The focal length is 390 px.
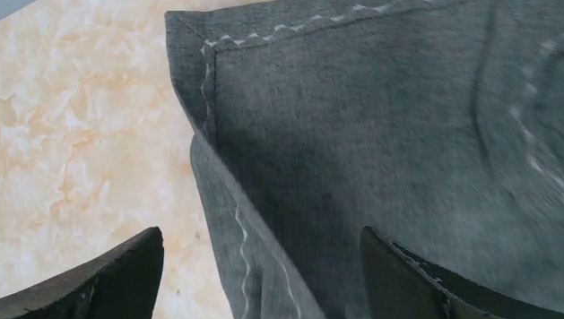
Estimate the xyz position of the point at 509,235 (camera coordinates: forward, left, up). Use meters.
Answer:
(0.180, -0.106, -0.035)

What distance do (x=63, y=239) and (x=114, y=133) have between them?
11.1 centimetres

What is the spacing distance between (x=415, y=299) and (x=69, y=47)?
0.315 metres

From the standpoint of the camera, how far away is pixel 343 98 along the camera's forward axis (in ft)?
0.684

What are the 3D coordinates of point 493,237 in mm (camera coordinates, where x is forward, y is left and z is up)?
(183, -100, -37)

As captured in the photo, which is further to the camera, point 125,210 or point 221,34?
point 125,210

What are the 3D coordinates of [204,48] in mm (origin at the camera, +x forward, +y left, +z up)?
(222, 44, 62)

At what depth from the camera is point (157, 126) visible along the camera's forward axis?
26.9 cm

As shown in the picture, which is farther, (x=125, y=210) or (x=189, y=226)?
(x=125, y=210)

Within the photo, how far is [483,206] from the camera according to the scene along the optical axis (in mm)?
185

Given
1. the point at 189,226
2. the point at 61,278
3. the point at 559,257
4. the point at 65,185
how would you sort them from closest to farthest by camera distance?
the point at 61,278 → the point at 559,257 → the point at 189,226 → the point at 65,185

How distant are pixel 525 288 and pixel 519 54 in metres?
0.103

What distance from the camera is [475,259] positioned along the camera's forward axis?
18.6 centimetres

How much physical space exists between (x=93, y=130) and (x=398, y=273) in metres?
0.267

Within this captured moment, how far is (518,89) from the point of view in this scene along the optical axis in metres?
0.162

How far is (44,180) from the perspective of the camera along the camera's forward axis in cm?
32.6

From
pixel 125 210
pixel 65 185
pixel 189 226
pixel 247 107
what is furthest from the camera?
pixel 65 185

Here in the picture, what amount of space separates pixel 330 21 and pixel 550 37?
0.099 meters

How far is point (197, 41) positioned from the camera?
22.1 centimetres

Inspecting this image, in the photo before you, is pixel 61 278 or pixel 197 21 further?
pixel 197 21

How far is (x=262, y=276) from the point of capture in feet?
0.776

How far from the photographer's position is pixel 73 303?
0.249 ft
